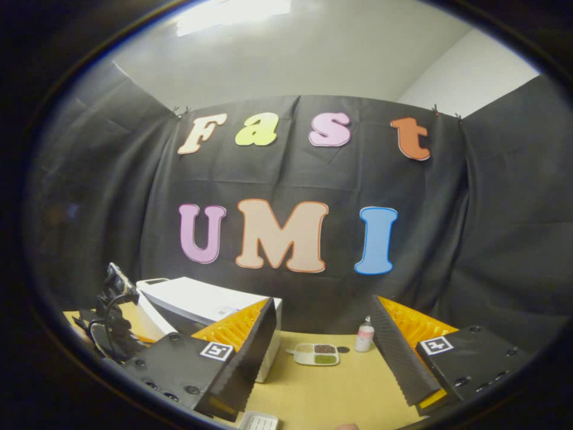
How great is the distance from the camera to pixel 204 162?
0.880m

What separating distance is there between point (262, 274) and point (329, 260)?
27.6 centimetres

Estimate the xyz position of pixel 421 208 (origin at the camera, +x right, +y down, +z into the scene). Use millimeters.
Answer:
(549, -33, 637)

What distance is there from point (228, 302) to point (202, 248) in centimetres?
39.4

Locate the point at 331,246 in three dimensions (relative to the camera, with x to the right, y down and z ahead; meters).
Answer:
(0.169, 0.136, 0.700)

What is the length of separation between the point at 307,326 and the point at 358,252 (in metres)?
0.432

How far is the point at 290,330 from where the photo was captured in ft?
2.291

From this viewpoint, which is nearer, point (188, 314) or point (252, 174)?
point (188, 314)

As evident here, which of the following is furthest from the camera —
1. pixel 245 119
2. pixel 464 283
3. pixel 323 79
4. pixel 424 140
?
pixel 323 79

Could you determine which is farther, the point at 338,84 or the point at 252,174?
the point at 338,84

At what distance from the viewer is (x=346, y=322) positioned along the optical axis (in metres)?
0.661

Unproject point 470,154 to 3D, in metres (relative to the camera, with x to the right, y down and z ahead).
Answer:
(0.820, -0.332, 0.520)

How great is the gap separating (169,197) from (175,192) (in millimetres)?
55

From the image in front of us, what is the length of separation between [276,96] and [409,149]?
781 millimetres

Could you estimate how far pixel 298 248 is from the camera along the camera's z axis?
2.366 ft

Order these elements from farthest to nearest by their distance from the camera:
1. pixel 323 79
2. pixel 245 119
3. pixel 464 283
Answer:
pixel 323 79 > pixel 245 119 > pixel 464 283

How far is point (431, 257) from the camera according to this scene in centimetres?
60.1

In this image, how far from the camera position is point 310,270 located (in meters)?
0.703

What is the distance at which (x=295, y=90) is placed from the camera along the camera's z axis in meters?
1.656

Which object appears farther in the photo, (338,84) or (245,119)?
(338,84)

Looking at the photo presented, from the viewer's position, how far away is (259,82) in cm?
151.2

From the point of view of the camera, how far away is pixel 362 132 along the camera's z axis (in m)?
0.734

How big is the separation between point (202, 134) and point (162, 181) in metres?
0.378
